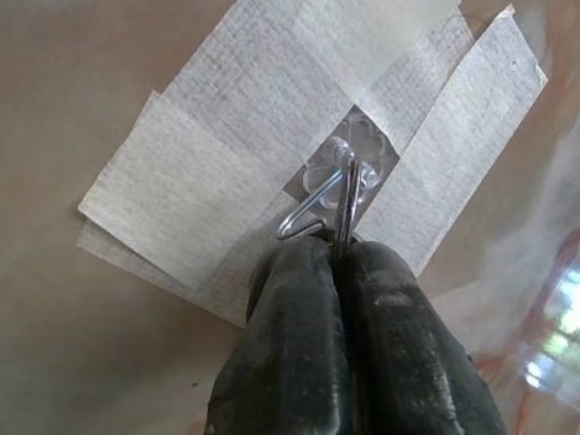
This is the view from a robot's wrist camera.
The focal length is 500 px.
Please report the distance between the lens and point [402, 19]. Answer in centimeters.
About 10.4 cm.
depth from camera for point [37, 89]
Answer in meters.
It's about 0.076 m away.
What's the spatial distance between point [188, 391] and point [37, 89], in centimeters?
Looks like 7.4 cm.
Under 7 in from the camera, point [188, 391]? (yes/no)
yes
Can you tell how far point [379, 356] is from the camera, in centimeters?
That's 6.3 cm.
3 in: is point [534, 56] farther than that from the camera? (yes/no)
yes
